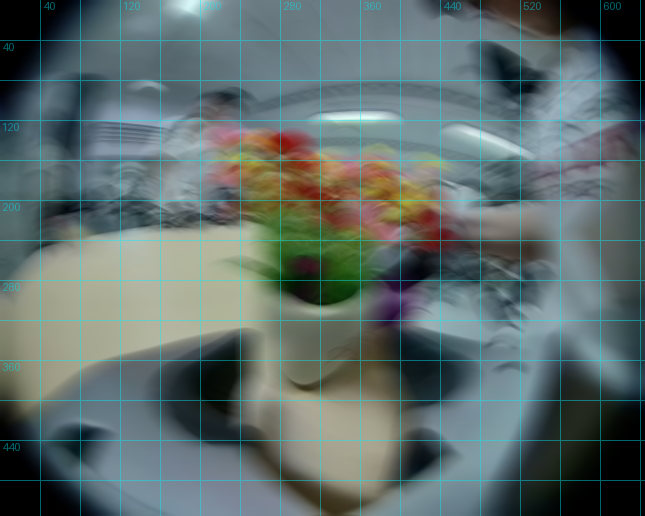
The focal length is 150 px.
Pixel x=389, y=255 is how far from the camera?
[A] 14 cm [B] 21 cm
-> B
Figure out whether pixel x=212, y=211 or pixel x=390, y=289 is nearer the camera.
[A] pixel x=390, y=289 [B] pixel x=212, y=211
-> A
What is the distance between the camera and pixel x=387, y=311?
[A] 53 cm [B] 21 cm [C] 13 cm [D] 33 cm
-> B
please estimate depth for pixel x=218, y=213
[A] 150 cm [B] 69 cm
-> B
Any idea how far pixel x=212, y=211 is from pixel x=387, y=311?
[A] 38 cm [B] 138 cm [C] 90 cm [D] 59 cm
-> C
